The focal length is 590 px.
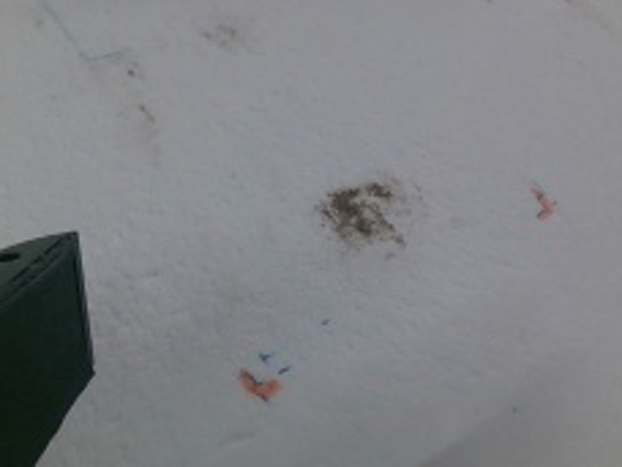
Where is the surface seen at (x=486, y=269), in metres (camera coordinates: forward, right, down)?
(0.158, 0.047, 0.009)

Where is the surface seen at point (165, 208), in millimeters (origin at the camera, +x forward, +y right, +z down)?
(148, -36, -6)

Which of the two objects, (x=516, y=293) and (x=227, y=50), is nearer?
(x=516, y=293)

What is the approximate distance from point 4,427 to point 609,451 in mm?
129

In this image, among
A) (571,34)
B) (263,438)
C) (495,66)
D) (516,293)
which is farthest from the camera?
(571,34)

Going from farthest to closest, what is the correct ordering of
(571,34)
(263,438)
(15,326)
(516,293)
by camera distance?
(571,34) → (516,293) → (263,438) → (15,326)

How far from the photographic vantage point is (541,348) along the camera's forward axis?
149 millimetres

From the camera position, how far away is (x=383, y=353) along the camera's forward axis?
14.0cm

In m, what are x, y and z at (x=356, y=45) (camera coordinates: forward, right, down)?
(0.196, 0.015, -0.062)

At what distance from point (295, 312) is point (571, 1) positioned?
18.4cm

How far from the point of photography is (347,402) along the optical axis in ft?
0.43

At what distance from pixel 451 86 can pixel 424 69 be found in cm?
1.1

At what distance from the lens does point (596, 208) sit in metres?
0.18

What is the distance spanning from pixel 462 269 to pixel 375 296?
0.087 ft

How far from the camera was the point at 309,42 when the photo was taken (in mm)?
191

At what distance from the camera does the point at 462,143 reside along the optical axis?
0.595 ft

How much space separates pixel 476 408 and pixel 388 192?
0.200ft

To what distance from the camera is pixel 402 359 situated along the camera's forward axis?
0.458ft

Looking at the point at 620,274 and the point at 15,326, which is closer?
the point at 15,326

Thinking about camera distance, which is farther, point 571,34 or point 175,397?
point 571,34

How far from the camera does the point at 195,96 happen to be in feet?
0.56

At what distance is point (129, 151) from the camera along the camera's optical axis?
0.15 m

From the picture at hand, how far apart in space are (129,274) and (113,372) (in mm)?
23
